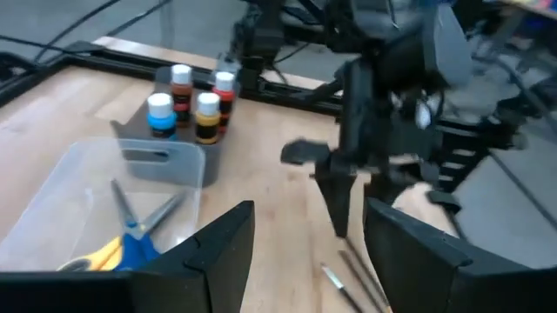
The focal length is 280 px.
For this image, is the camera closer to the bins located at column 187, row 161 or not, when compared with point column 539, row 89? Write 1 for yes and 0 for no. 1
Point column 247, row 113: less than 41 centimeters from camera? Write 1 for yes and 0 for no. 0
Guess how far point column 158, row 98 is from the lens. Point column 158, row 98 appears at a camera distance of 35.9 centimeters.
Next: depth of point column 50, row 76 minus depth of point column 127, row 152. Measured from the camera, point column 50, row 76 sits behind point column 127, row 152 by 17.9 centimeters.
